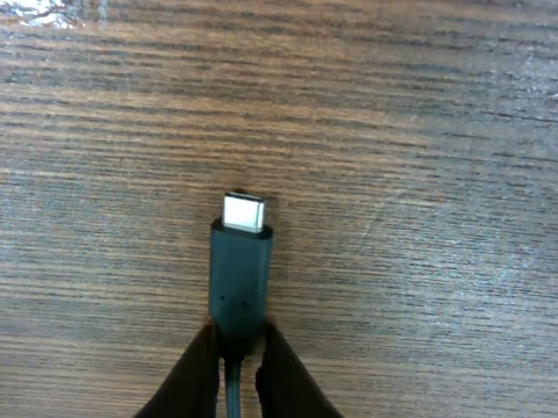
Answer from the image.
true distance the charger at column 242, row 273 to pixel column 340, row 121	3.5cm
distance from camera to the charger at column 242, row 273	7.8cm
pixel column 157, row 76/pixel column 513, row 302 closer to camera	pixel column 157, row 76
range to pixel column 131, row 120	6.4cm
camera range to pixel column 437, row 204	7.7cm
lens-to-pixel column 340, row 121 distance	6.7cm
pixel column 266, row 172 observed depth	7.1cm
